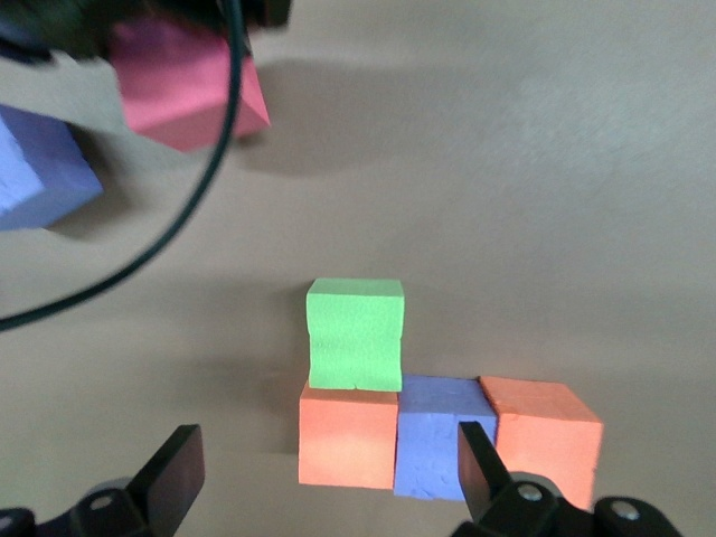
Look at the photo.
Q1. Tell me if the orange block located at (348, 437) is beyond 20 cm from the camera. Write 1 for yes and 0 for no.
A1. 1

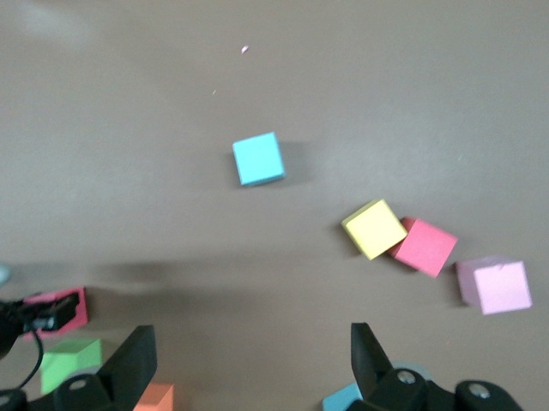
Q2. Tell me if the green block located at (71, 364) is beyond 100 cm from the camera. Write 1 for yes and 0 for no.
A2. 0

